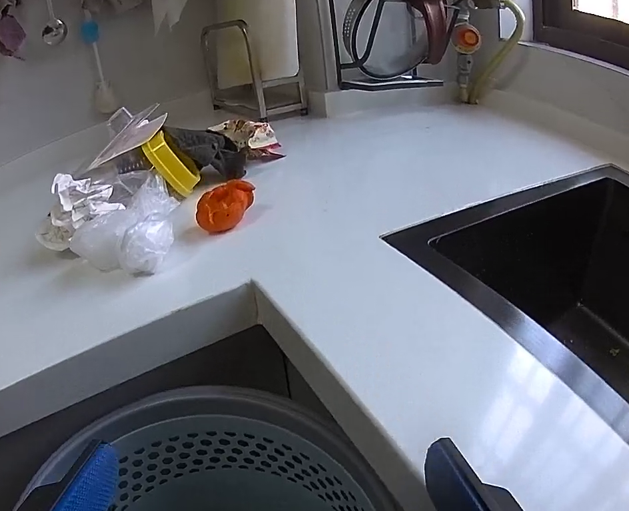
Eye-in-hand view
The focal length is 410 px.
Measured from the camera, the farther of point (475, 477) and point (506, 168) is point (506, 168).
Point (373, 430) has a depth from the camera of 164 millimeters.
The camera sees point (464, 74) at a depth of 651 millimeters.
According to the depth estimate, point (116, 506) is 251 millimeters from the camera.
